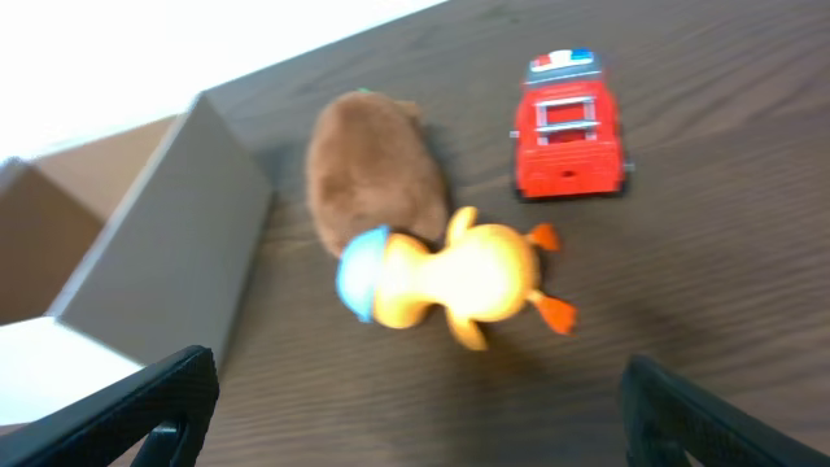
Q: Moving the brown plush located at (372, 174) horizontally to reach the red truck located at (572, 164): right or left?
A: Right.
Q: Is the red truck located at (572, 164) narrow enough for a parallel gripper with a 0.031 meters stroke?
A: No.
